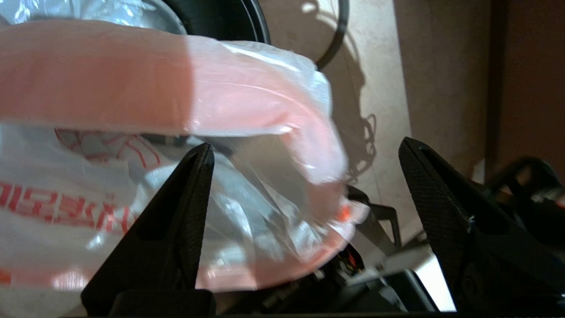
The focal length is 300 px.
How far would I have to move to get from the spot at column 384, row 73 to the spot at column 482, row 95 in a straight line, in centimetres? 45.7 cm
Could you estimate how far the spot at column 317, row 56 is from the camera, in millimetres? 696 mm
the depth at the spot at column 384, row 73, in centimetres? 81.0 cm
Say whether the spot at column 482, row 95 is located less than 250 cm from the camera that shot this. Yes
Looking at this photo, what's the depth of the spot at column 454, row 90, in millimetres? 955 mm
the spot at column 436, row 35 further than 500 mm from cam Yes
